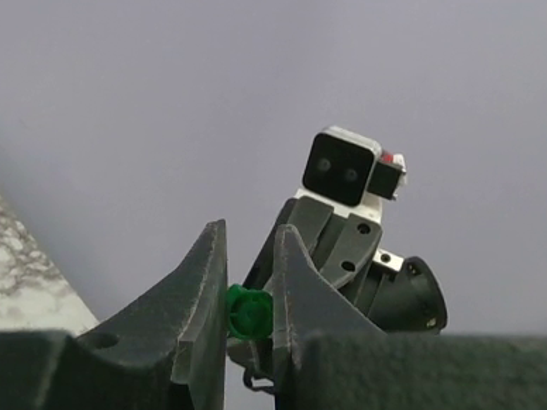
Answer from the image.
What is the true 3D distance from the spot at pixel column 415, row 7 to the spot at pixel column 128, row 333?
29 in

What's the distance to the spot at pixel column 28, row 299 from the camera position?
27 in

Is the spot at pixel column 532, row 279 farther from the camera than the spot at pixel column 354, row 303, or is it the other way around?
the spot at pixel column 532, row 279

